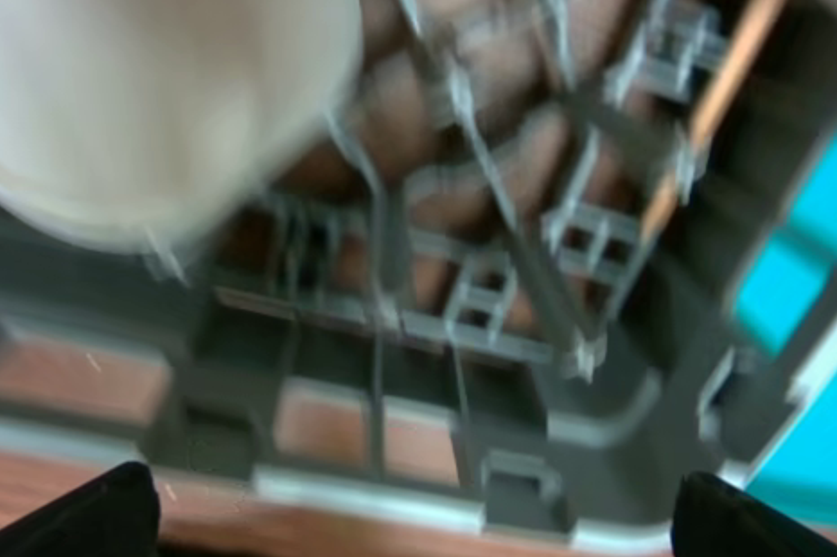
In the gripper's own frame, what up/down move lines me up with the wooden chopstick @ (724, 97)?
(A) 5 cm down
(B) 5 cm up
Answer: (B)
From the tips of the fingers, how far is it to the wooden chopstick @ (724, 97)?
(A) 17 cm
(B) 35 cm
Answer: (A)
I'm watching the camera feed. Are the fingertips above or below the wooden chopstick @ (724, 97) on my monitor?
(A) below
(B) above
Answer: (A)
